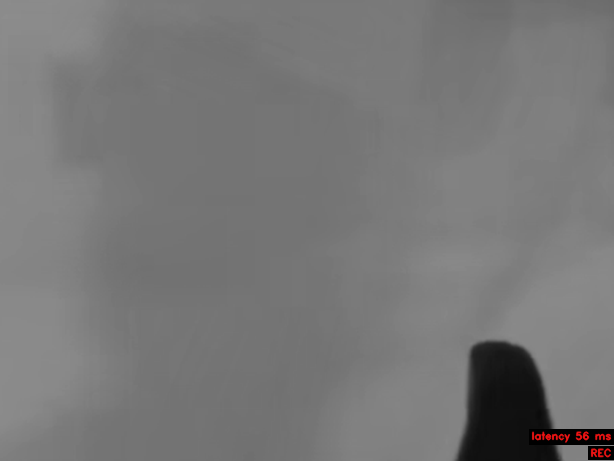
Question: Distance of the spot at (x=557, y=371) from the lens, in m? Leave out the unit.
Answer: 0.225

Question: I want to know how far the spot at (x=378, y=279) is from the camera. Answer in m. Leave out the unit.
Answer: 0.215

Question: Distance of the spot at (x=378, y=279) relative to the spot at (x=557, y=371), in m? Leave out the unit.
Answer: 0.049

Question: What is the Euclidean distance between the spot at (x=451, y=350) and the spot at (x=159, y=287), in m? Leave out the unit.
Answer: 0.067

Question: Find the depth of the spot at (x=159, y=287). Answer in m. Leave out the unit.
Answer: 0.216

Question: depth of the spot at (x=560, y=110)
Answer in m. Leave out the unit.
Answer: 0.196

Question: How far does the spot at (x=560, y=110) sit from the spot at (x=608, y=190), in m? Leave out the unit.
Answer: 0.022

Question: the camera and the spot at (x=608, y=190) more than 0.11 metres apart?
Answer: Yes

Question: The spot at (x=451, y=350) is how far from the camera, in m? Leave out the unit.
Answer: 0.223

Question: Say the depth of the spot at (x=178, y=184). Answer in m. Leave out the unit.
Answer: 0.205

